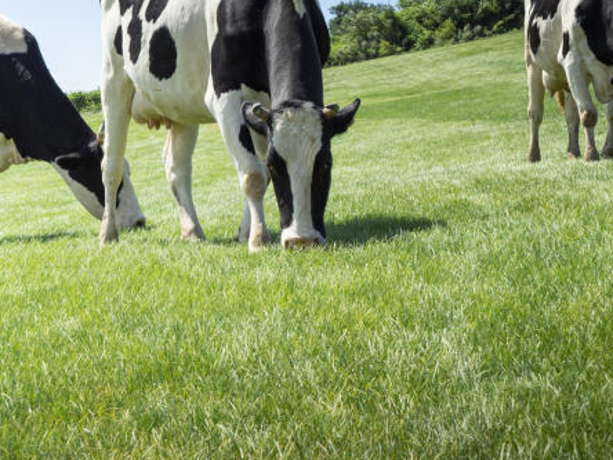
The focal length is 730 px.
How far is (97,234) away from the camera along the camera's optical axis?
400 inches

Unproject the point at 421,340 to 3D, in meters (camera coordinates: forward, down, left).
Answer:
(3.07, 0.44, -0.47)

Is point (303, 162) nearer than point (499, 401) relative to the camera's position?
No

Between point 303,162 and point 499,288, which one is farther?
point 303,162

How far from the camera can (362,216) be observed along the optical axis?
7274 millimetres

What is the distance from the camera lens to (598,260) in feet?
13.4

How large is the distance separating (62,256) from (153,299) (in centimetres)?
254

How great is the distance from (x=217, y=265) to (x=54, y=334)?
5.31ft

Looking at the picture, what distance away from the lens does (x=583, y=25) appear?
11.1m

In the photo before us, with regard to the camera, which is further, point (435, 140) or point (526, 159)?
point (435, 140)

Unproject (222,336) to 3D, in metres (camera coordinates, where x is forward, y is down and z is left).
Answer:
(3.36, 0.47, 0.37)

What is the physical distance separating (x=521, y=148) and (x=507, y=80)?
2000 cm

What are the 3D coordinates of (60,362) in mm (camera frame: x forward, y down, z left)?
(3182, 549, 1041)

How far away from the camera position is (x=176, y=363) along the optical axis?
3051 millimetres

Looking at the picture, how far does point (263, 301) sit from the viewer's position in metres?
3.93

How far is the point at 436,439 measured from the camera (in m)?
2.18

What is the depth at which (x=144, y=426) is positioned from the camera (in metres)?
2.50

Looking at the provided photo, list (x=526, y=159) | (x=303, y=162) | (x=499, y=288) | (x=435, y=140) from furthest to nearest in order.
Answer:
1. (x=435, y=140)
2. (x=526, y=159)
3. (x=303, y=162)
4. (x=499, y=288)

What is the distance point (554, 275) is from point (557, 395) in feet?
5.13

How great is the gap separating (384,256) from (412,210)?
227cm

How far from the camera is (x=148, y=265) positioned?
211 inches

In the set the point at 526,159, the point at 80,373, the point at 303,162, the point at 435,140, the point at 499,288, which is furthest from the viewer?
the point at 435,140

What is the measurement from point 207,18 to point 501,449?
5.54m
